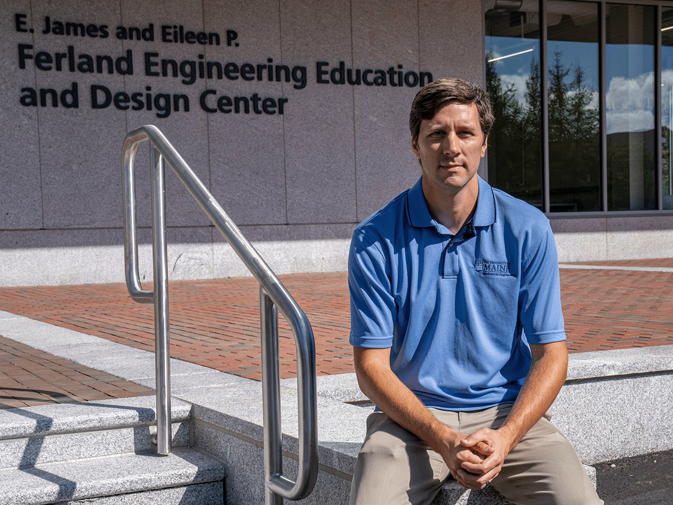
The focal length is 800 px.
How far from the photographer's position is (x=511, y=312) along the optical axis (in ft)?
7.25

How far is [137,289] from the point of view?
3.42m

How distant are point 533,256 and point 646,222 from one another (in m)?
12.2

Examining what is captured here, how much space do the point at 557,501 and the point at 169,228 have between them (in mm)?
9164

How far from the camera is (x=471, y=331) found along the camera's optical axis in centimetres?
218

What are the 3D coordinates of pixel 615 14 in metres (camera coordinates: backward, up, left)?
(-13.47, 4.06, -4.74)

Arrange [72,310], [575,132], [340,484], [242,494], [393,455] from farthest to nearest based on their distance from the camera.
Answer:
[575,132] > [72,310] > [242,494] > [340,484] > [393,455]

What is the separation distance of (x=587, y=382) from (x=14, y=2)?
8.77m

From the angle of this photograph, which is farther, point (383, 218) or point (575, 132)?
point (575, 132)

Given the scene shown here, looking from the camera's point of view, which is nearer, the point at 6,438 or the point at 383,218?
the point at 383,218

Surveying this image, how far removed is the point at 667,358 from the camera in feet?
12.8

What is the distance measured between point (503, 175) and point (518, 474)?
1135 centimetres

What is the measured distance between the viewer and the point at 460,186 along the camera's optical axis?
7.31 feet

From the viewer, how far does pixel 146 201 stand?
10.5m

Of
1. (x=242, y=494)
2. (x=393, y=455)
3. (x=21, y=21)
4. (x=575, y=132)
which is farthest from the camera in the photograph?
(x=575, y=132)

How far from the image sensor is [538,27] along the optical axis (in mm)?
13191

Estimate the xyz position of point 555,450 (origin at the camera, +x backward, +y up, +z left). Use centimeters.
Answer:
(-213, -53, -59)

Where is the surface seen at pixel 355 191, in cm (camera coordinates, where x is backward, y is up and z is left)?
(-1181, 90, -27)

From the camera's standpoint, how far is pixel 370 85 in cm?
1182

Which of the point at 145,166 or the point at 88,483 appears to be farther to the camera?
the point at 145,166

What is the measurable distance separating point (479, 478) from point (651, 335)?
133 inches

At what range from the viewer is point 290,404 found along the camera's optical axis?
326cm

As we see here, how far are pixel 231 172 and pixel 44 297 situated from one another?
3.22 m
